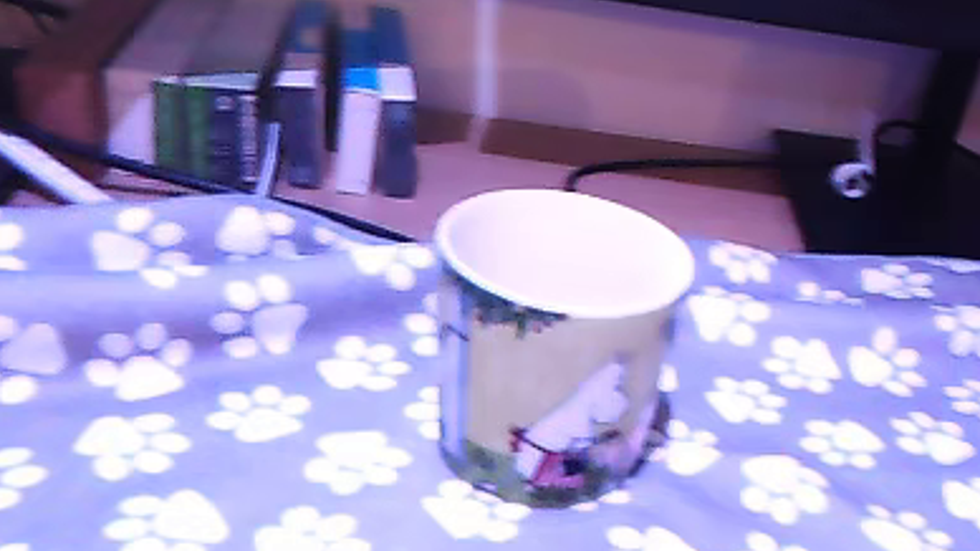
Q1. Okay, and how long is the printed ceramic coffee cup located at (513, 329)?
A1. Approx. 109 millimetres.

Q2. Do you know how wide the printed ceramic coffee cup located at (513, 329) is?
A2. Approx. 70 millimetres.

Q3. What distance separates the printed ceramic coffee cup located at (513, 329) from the camera?
A3. Approx. 338 millimetres.

